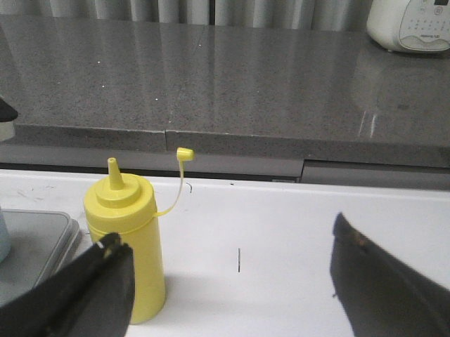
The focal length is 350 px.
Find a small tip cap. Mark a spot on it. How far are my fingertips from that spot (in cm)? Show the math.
Where the fingertips would meet: pixel (231, 255), depth ~ 11.7 cm
Small tip cap: pixel (185, 154), depth ~ 26.4 cm
Forward = object depth - fingertip depth = 26.4 - 11.7 = 14.7 cm
Right of the fingertips ~ -3.2 cm
Down from the fingertips ~ -3.6 cm
Distance = sqrt(forward**2 + right**2 + down**2) = sqrt(14.7**2 + (-3.2)**2 + (-3.6)**2) = 15.5 cm
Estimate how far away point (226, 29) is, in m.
1.014
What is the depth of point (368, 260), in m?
0.089
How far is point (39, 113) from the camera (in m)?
0.562
